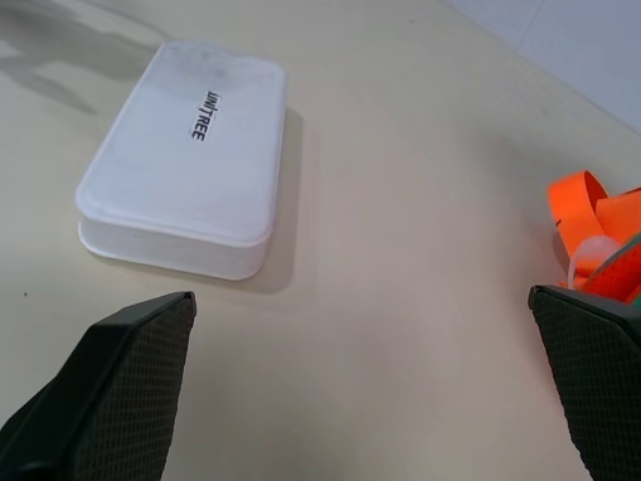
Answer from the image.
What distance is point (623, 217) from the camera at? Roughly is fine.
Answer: About 278 millimetres from the camera.
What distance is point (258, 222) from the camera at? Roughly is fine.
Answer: About 214 millimetres from the camera.
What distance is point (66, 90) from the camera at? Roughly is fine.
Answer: About 285 millimetres from the camera.
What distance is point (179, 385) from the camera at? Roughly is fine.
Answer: About 95 millimetres from the camera.
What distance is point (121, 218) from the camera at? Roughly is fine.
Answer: About 196 millimetres from the camera.
